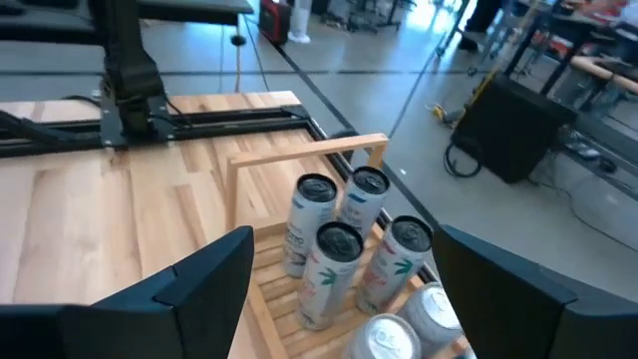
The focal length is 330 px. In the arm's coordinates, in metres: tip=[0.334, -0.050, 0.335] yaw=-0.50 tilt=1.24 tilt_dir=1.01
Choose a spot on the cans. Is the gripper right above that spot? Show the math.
Cans: at (334, 260)
Where the gripper would land: below the picture
Offset right in the picture ≈ 0.043 m
Offset up in the picture ≈ 0.132 m
Picture right, in the arm's axes = (cos(yaw), sin(yaw)) = (cos(-0.50), sin(-0.50)) = (0.878, -0.479)
Picture up, in the arm's axes = (-sin(yaw), cos(yaw)) = (0.479, 0.878)
Move = offset right × picture right + offset up × picture up = 0.043 × (0.878, -0.479) + 0.132 × (0.479, 0.878) = (0.101, 0.095) m
Target = tip + move = (0.334, -0.050) + (0.101, 0.095) = (0.435, 0.045) m
Distance to move = √(0.101² + 0.095²) = 0.139 m
Lined up (within 0.02 m)? 0.139 ≥ 0.02, so no
